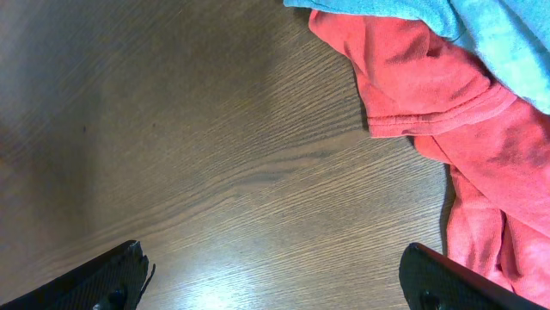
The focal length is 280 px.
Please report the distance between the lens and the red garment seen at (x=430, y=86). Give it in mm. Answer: roughly 174 millimetres
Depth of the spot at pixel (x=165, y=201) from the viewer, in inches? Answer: roughly 11.9 inches
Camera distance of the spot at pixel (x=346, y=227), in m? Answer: roughly 0.239 metres
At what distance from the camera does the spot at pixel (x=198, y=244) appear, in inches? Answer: roughly 11.8 inches
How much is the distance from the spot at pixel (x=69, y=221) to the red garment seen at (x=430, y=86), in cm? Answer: roughly 44.1 centimetres
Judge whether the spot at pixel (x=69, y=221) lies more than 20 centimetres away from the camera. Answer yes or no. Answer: yes
